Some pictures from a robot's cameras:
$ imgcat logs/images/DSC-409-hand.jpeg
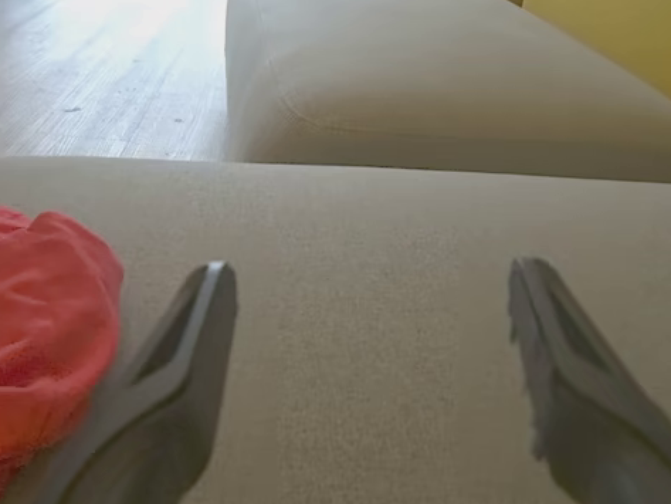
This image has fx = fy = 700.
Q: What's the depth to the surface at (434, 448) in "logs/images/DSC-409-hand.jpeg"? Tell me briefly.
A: It's roughly 27.7cm from the lens.
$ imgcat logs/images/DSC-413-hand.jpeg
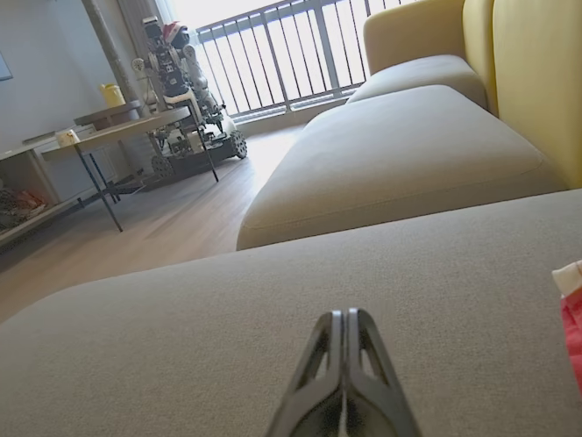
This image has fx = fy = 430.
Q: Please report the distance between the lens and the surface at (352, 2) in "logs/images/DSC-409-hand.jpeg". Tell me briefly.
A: Estimated at 111.0cm.
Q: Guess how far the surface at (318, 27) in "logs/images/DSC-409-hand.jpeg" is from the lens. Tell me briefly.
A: Somewhere near 94.5cm.
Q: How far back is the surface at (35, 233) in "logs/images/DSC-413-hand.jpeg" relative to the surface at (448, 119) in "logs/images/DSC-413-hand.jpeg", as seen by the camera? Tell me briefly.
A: 192.9cm, approximately.
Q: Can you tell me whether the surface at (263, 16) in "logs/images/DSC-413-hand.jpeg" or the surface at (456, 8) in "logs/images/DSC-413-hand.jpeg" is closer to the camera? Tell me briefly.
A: Closer: the surface at (456, 8) in "logs/images/DSC-413-hand.jpeg"
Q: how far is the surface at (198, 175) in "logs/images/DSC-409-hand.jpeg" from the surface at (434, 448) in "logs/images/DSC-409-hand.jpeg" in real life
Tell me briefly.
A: roughly 28.1cm
